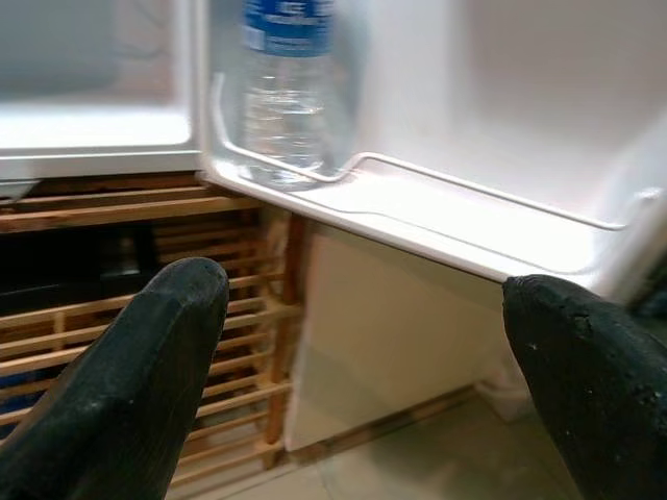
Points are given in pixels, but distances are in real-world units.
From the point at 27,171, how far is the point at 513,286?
1.470 ft

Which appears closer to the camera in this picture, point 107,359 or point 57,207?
point 107,359

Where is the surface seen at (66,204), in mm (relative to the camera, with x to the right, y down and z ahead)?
(-254, -38, 397)

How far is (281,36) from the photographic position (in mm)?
282

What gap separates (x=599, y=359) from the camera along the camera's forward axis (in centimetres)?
6.8

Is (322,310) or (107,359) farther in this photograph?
(322,310)

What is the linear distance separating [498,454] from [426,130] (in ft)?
2.658

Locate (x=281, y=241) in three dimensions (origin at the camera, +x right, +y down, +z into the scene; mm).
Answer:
(-62, -4, 497)

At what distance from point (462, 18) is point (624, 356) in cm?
30.9

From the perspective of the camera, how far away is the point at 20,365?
0.458 m

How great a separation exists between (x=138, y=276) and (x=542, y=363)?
1.726 feet

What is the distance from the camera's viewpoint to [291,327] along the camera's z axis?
0.613 metres

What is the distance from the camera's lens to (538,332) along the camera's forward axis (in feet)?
0.271

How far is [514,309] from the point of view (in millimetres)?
92

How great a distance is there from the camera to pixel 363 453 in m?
0.868

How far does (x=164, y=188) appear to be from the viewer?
1.445 ft

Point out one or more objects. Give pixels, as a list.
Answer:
- water bottle (287, 95)
